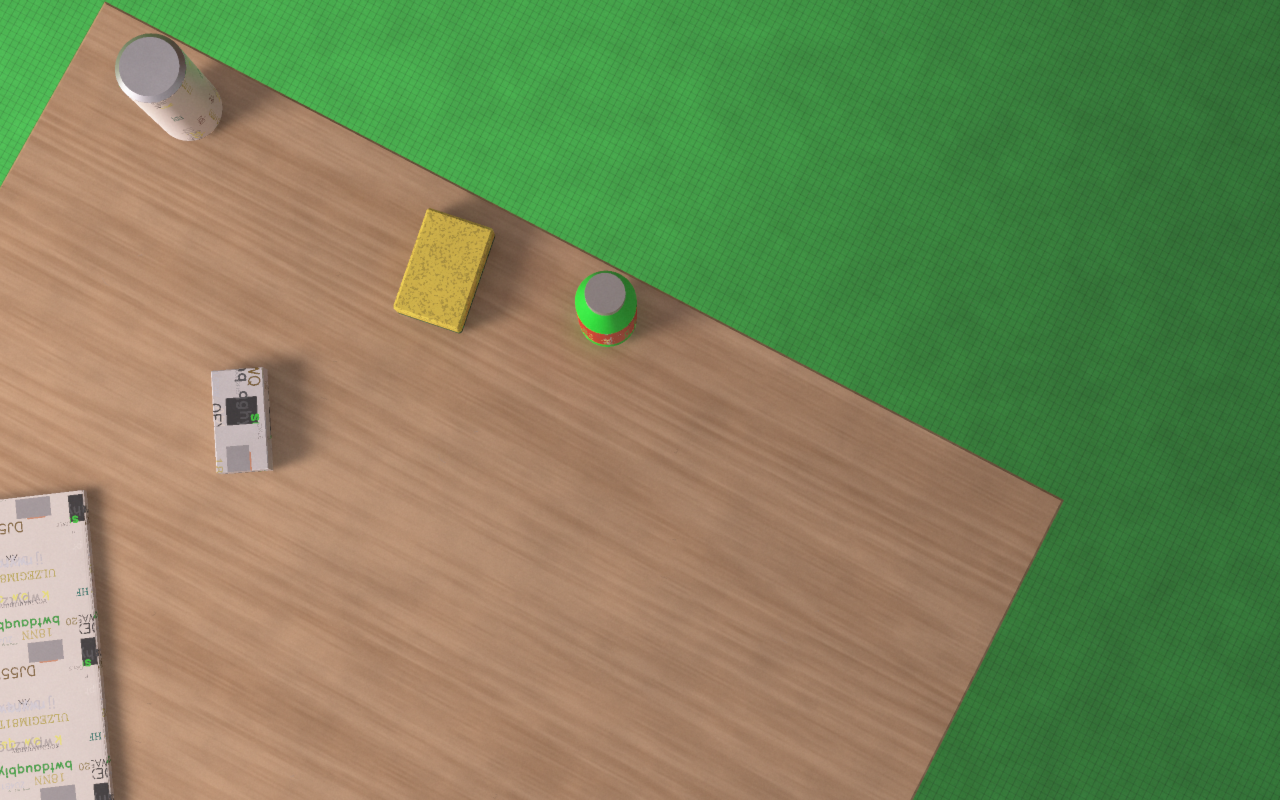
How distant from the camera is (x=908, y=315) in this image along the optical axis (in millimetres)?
2280

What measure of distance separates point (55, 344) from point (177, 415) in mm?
115

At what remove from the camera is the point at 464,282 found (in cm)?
151.4

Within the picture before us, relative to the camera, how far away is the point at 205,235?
1542 millimetres

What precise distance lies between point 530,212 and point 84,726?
3.203ft

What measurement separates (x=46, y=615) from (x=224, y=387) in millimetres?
228

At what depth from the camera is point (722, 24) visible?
231.2 centimetres

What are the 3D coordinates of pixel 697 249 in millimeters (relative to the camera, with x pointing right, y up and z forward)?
(69, 180, 2287)

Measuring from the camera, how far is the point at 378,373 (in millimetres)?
1532

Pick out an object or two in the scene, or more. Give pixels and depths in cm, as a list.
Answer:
- can (168, 86): 141.7 cm
- box (242, 420): 150.8 cm

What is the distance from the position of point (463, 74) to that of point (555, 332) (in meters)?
0.854

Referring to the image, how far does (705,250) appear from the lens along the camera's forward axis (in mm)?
2287

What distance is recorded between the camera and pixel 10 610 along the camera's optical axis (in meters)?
1.506

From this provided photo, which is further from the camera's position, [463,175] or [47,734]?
[463,175]

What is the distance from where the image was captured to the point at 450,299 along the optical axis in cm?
151.3

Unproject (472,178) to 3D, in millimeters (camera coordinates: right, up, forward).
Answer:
(-201, 266, 2294)

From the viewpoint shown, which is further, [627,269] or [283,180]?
[627,269]
